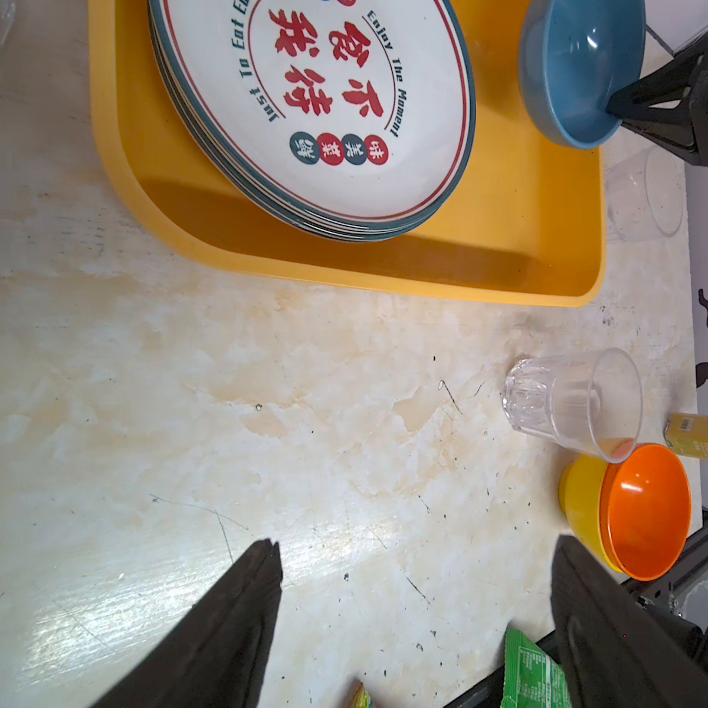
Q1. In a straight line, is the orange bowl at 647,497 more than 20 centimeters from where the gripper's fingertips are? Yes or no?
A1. Yes.

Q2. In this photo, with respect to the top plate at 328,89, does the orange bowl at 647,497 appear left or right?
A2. right

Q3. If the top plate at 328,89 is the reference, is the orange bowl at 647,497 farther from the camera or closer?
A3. farther

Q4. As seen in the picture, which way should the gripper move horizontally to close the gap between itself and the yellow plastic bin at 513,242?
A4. right

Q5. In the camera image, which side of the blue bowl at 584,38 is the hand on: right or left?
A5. left

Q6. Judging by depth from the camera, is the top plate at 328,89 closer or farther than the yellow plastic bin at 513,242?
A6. closer

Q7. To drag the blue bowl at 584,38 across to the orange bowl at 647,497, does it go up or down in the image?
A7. down

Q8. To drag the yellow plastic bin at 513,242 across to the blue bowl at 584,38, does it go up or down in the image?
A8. up

